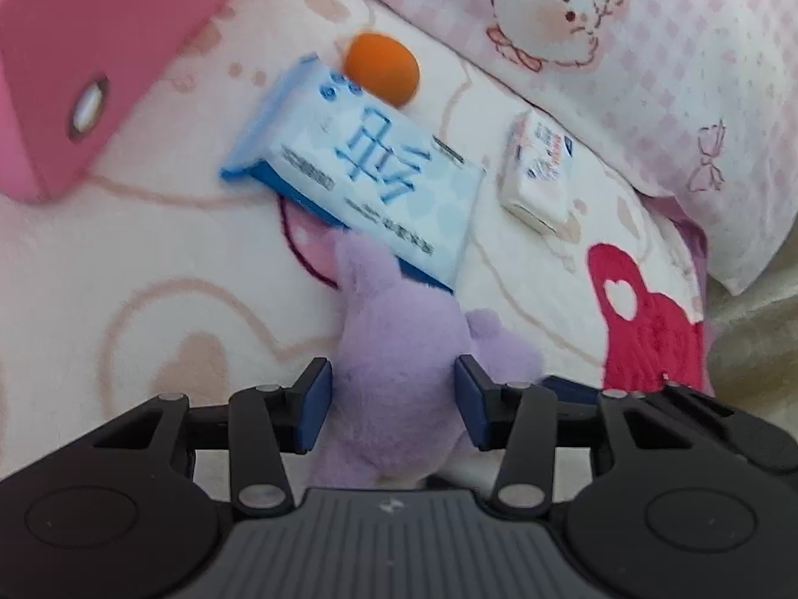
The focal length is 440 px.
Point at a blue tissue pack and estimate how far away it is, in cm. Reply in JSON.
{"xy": [361, 166], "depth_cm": 19.7}
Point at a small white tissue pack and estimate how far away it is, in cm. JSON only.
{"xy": [539, 172], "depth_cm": 26.5}
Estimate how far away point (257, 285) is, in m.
0.17
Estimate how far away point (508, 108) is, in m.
0.30
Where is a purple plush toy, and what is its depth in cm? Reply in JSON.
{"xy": [385, 338], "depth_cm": 14.6}
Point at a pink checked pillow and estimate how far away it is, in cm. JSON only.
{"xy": [592, 18], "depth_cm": 27.2}
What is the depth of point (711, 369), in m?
0.62
